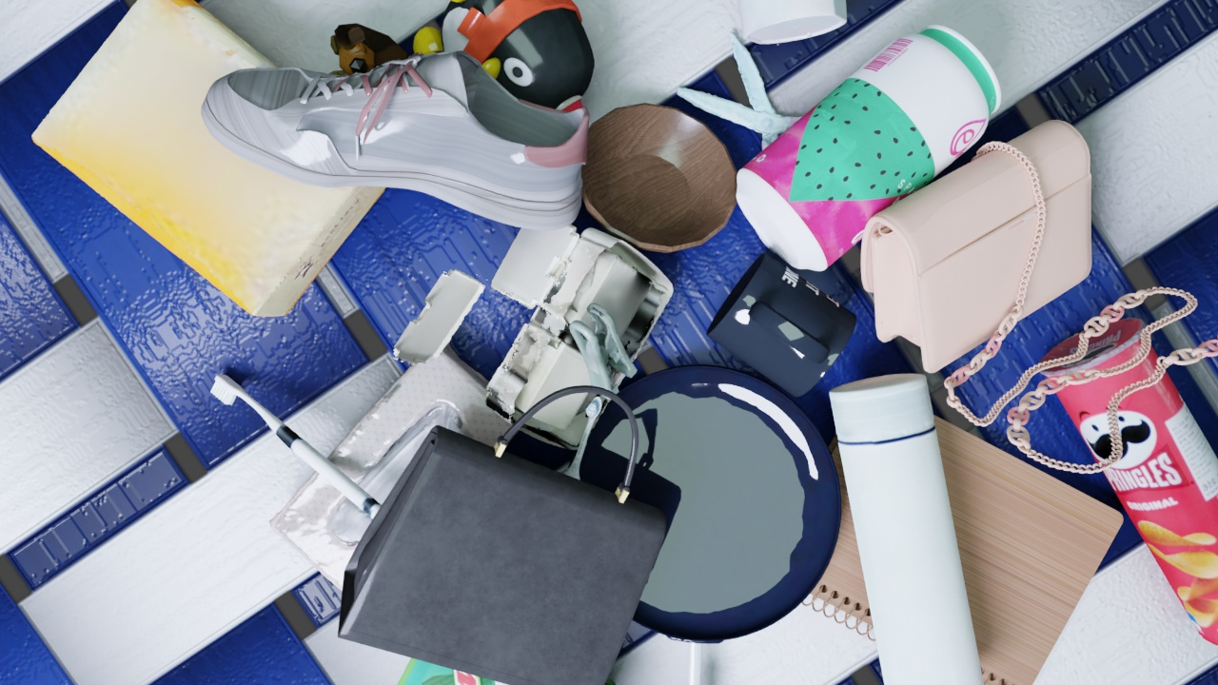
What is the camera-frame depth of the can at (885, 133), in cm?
58.4
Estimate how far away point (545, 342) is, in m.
0.533
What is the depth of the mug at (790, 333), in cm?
59.7
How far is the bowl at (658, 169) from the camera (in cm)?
61.8
